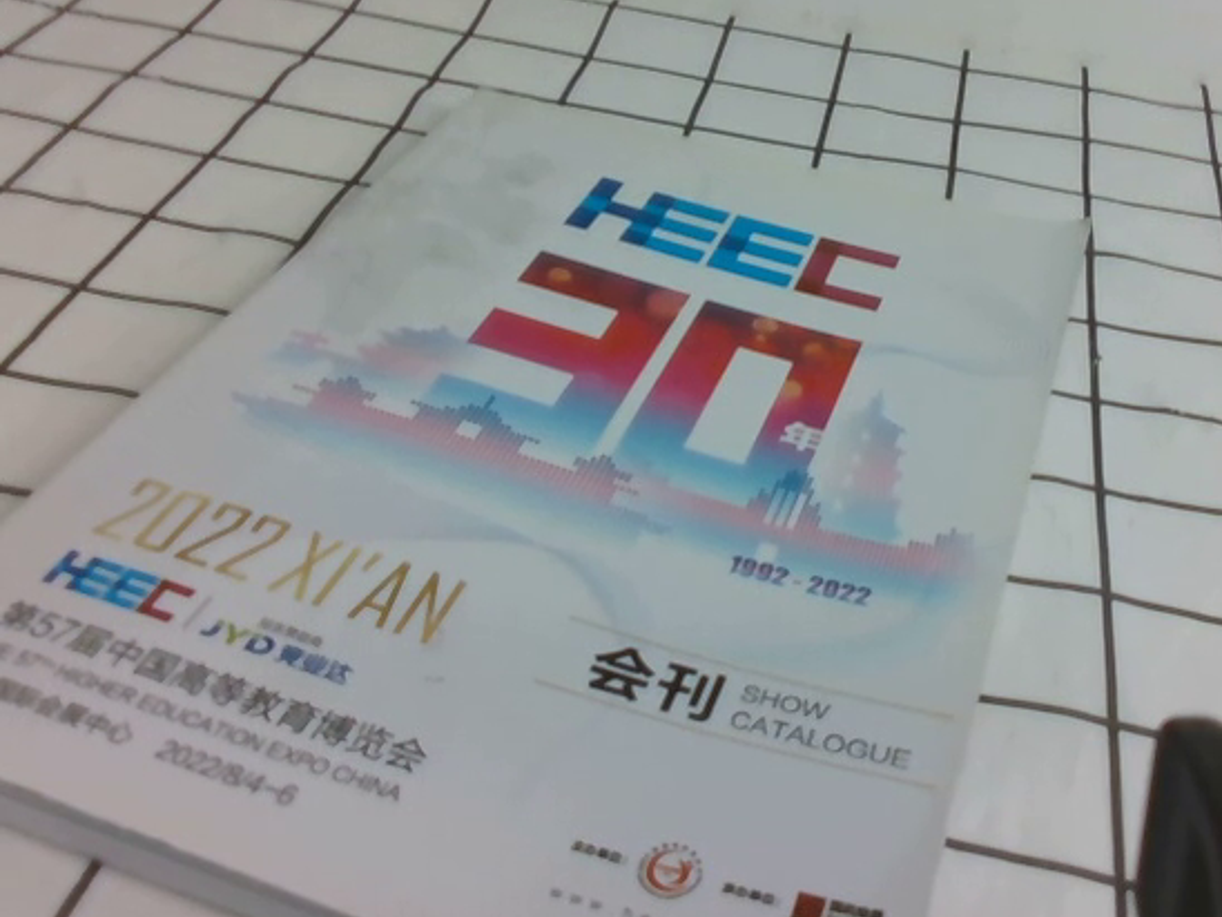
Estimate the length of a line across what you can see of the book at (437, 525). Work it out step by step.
Actual span: about 21.9 cm
Edges: (87, 447), (986, 647)
Span in the image = sqrt((986 - 87)^2 + (647 - 447)^2) = 921 px
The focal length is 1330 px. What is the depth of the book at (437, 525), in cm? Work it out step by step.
Distance = focal length * actual span / span in the image = 1330 * 21.9 / 921 = 31.6 cm
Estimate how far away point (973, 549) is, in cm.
32.8
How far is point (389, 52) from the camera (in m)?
0.525
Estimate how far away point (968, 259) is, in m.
0.432
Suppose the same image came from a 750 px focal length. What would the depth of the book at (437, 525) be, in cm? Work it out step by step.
Distance = focal length * actual span / span in the image = 750 * 21.9 / 921 = 17.8 cm
